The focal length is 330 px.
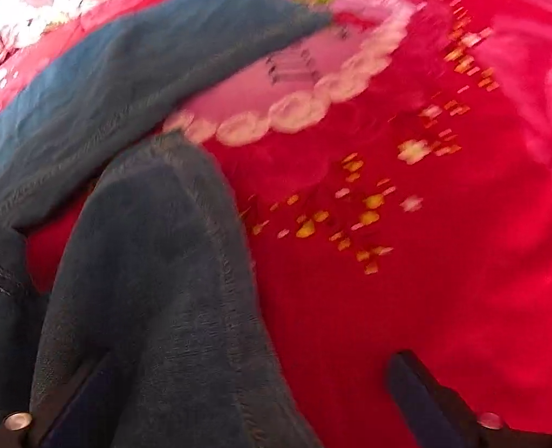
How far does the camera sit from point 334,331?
124mm

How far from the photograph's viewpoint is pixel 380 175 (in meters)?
0.152

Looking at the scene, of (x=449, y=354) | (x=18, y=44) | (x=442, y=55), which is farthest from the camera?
(x=18, y=44)

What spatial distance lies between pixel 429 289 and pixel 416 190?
0.154 ft

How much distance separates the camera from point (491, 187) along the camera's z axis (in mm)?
136

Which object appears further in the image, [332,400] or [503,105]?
[503,105]

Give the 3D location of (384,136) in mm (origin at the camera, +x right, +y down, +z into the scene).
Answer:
(57, -46, 162)

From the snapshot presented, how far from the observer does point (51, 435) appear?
0.177 feet

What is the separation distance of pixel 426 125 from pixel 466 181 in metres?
0.040

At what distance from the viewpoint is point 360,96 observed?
7.09 inches

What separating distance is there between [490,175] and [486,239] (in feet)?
0.121

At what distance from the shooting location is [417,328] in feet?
0.383

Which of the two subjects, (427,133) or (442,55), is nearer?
(427,133)

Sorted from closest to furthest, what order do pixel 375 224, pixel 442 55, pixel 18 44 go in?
pixel 375 224 → pixel 442 55 → pixel 18 44

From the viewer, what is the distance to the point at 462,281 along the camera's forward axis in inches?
4.74

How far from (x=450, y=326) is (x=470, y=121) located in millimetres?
116

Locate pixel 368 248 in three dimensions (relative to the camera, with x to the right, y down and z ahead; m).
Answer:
(0.039, 0.010, 0.136)

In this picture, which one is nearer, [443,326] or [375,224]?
[443,326]

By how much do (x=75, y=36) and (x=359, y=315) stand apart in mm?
567

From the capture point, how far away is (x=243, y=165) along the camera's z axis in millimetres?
171

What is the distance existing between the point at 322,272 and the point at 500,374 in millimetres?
88

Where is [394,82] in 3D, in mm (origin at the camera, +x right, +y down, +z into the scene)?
(73, -87, 182)

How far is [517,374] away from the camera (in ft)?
0.320
